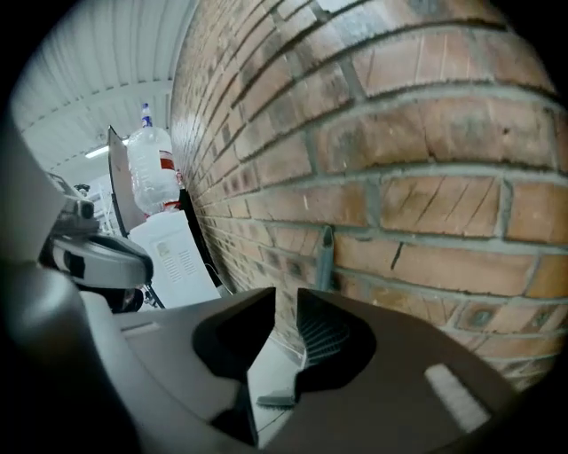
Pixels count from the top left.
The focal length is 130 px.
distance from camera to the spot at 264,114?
The distance between the lens and the spot at 264,114 is 16.4cm.
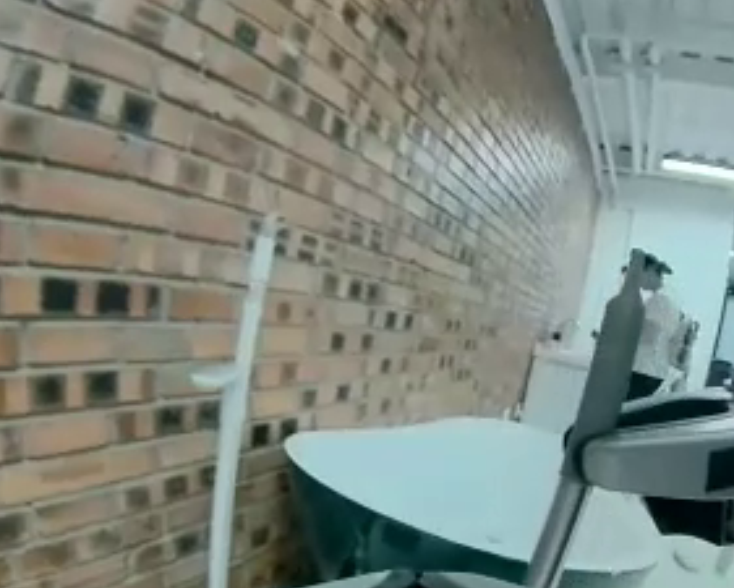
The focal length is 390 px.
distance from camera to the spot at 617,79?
The distance between the lens and the spot at 617,79 is 224.3cm.
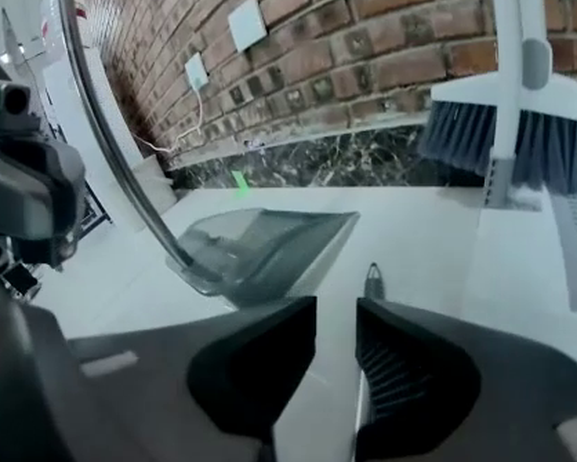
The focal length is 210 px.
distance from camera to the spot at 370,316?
The distance between the lens and the spot at 370,316 is 9.1cm.
